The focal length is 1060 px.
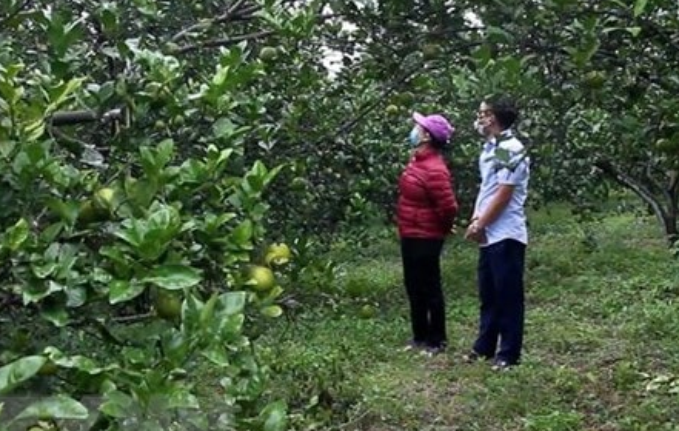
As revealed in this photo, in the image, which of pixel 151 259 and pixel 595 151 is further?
pixel 595 151

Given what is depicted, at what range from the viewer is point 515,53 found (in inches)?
117

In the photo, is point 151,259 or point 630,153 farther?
point 630,153

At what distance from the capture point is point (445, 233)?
542 cm

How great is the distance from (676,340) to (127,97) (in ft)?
12.7

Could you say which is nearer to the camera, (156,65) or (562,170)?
(156,65)

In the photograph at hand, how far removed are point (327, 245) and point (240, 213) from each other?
4723mm

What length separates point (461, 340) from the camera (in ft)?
19.0

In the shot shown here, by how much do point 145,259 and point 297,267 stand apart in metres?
1.10

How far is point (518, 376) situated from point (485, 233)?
0.66 meters

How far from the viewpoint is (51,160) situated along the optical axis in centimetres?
180

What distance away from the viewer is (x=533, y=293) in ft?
23.6

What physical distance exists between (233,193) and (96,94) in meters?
0.39

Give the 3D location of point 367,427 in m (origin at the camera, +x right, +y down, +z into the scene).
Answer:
(0.11, 0.82, 4.12)

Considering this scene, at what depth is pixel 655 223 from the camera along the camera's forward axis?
36.6ft

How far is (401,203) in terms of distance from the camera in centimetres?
547

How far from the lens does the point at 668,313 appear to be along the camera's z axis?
19.2 feet

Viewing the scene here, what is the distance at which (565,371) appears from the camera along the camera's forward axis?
15.6 feet

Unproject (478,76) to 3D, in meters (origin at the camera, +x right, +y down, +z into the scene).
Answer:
(0.38, -0.38, 2.89)

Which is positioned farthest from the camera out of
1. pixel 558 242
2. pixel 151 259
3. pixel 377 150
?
pixel 558 242

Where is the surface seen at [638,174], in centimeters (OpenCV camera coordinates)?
(237, -32, 832)

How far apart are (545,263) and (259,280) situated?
21.6ft

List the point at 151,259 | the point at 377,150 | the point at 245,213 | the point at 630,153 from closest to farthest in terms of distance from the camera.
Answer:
the point at 151,259 < the point at 245,213 < the point at 630,153 < the point at 377,150
